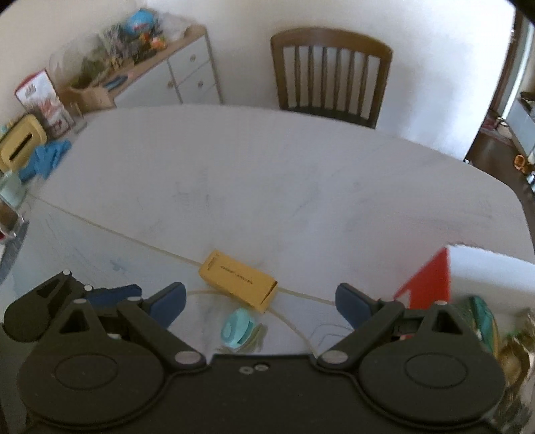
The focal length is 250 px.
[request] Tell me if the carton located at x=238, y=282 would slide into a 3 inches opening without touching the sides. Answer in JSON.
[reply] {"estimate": true}
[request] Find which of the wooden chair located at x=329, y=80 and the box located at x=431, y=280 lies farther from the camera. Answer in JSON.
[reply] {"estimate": "wooden chair"}
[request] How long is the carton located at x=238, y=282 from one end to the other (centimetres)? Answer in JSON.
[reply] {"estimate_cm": 7.6}
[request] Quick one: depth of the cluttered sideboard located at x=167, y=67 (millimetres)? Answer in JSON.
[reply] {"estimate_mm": 725}
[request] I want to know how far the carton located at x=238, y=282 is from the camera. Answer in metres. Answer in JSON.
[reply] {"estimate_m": 0.227}
